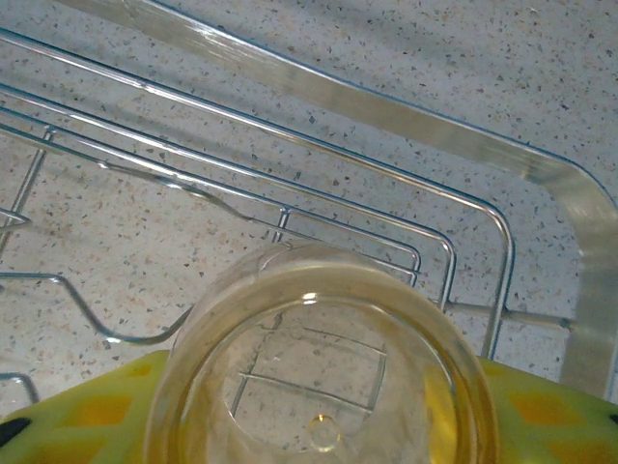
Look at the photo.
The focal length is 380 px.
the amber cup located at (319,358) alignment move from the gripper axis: Right 0.3 centimeters, down 6.2 centimeters.
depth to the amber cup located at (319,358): 18.4 centimeters.
